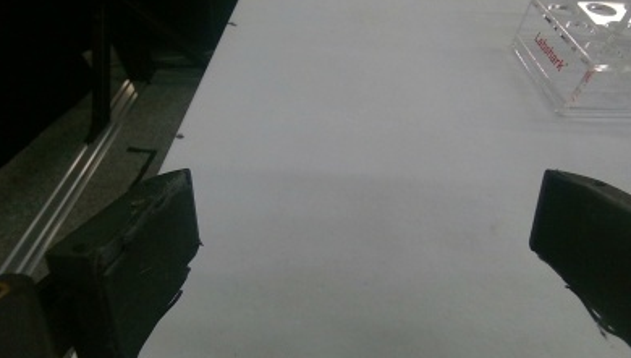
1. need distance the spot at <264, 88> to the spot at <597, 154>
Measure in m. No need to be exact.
distance from the spot at <264, 88> to the spot at <597, 154> is roughly 0.19 meters
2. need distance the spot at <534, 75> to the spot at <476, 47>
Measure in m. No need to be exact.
distance from the spot at <534, 75> to the spot at <476, 47> is roughly 0.05 meters
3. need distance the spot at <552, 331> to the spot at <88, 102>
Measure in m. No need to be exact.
distance from the spot at <552, 331> to the spot at <88, 102> is roughly 1.41 meters
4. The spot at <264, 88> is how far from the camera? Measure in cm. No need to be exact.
The spot at <264, 88> lies at roughly 21 centimeters from the camera.
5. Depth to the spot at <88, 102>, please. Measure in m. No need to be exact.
Measured from the camera, the spot at <88, 102> is 1.20 meters away.
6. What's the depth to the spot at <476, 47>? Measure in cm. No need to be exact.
Relative to the camera, the spot at <476, 47> sits at a depth of 25 centimeters.
